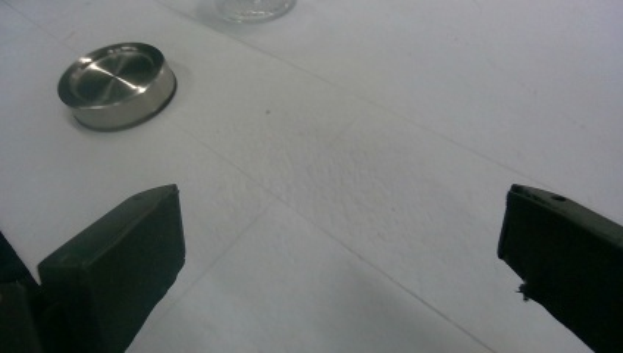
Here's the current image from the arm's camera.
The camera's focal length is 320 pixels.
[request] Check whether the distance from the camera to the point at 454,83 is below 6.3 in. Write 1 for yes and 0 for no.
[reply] 0
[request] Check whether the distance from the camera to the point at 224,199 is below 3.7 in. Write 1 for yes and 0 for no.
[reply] 0
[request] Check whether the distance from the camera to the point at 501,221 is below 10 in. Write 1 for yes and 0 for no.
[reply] 1
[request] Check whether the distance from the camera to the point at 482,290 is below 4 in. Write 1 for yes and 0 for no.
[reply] 0
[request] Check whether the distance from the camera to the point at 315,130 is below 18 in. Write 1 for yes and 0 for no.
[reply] 1
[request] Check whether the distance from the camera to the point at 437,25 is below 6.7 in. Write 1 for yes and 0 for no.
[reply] 0
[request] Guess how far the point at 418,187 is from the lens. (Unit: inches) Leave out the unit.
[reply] 6.9
